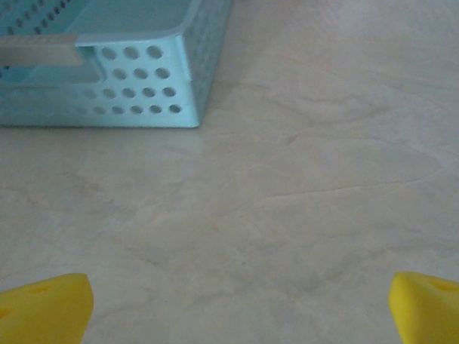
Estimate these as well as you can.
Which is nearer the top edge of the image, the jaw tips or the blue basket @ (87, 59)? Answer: The blue basket @ (87, 59) is nearer the top of the image than the jaw tips.
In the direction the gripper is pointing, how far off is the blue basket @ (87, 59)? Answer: Looks like 121 millimeters.
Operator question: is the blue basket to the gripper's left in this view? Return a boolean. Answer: true
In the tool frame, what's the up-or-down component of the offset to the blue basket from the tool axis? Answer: 59 millimeters up.
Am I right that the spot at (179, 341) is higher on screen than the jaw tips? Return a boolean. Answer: False.
